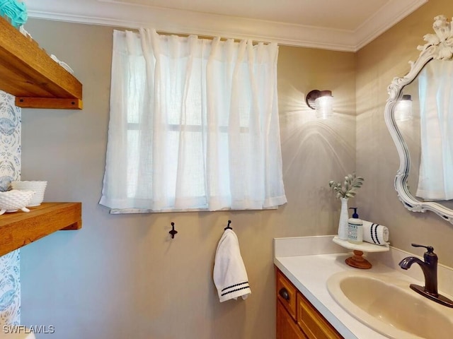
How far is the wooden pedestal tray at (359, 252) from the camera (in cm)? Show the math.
Edges: (332, 240), (389, 249)
True size ~ 34.8 cm
Size in the image = sqrt((389 - 332)**2 + (249 - 240)**2) = 58 px
Focal length ~ 230 px
Distance from the camera = focal length * true size / size in the image = 230 * 34.8 / 58 = 138.0 cm
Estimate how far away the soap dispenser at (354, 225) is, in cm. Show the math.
Edges: (356, 207), (355, 243)
True size ~ 21.9 cm
Size in the image = sqrt((356 - 355)**2 + (243 - 207)**2) = 36 px
Distance from the camera = focal length * true size / size in the image = 230 * 21.9 / 36 = 139.9 cm
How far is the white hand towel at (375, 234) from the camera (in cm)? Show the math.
Edges: (363, 232), (389, 232)
True size ~ 15.5 cm
Size in the image = 389 - 363 = 26 px
Distance from the camera = focal length * true size / size in the image = 230 * 15.5 / 26 = 137.1 cm
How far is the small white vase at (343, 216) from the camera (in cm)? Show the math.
Edges: (345, 198), (342, 239)
True size ~ 26.8 cm
Size in the image = sqrt((345 - 342)**2 + (239 - 198)**2) = 41 px
Distance from the camera = focal length * true size / size in the image = 230 * 26.8 / 41 = 150.3 cm
